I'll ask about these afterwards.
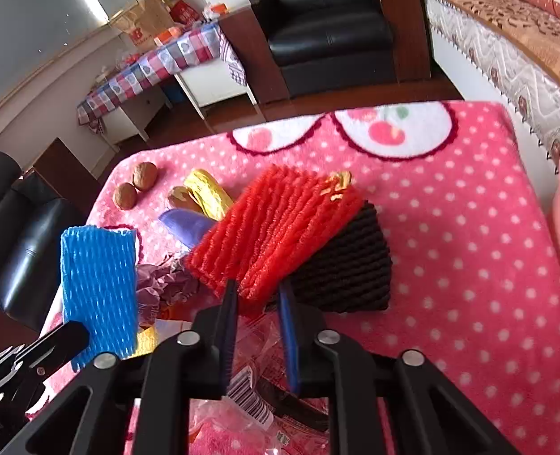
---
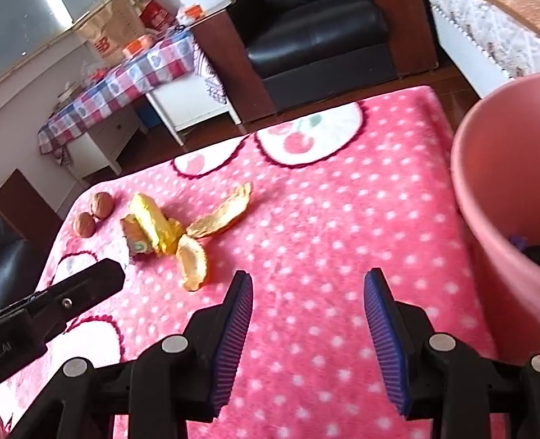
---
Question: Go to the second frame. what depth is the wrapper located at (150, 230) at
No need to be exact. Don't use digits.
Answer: three hundred thirty millimetres

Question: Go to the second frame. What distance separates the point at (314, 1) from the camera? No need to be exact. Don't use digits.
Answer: one thousand four hundred eleven millimetres

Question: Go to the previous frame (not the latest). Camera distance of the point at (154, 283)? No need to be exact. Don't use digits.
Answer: one hundred eighty-one millimetres

